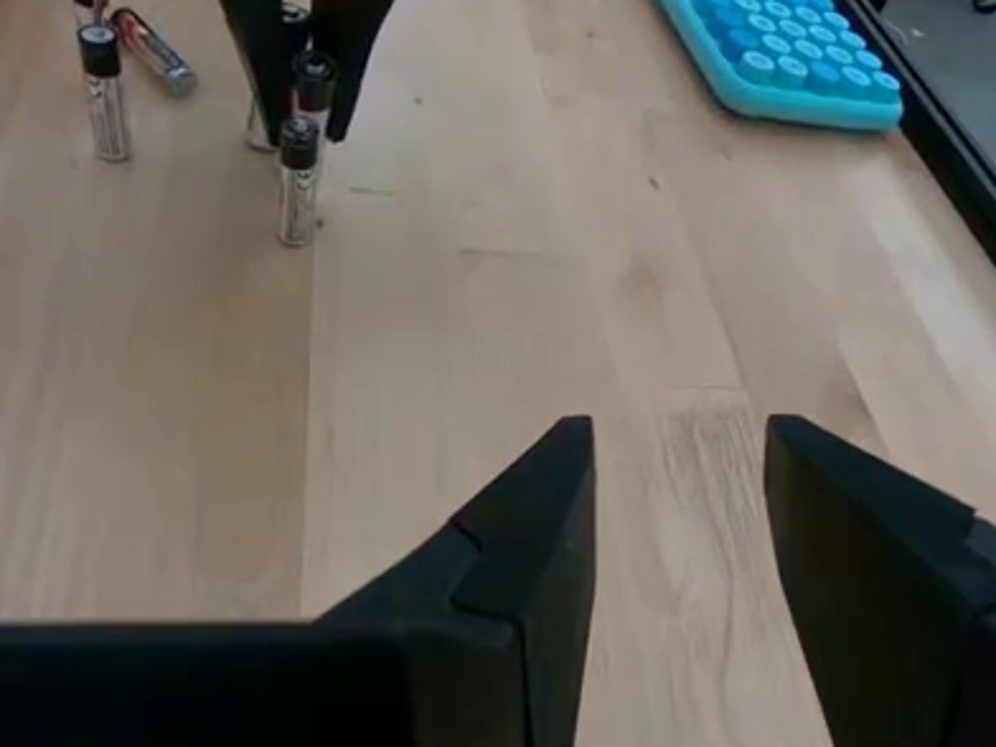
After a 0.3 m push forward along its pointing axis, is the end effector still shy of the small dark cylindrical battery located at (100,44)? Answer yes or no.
no
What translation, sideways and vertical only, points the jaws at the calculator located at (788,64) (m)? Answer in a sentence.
In the plane at right angles to the fingers, the tool must move to align with the calculator located at (788,64) by 0.080 m to the right and 0.025 m up.
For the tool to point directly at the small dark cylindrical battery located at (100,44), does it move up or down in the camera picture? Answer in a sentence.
In the wrist camera image, pointing straight at the small dark cylindrical battery located at (100,44) requires the gripper to move up.
